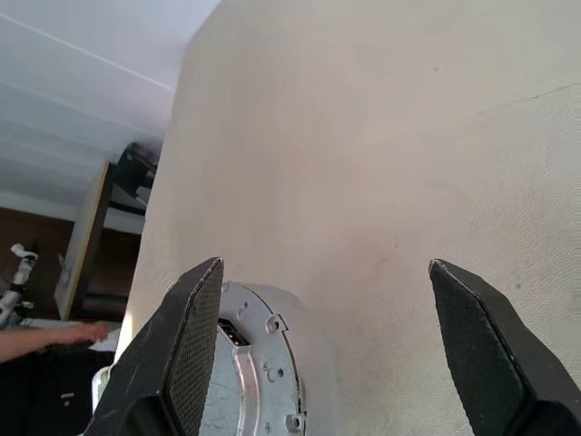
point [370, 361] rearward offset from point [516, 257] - 1.6 inches
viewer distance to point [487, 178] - 6.3 inches
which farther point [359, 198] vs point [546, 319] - point [359, 198]
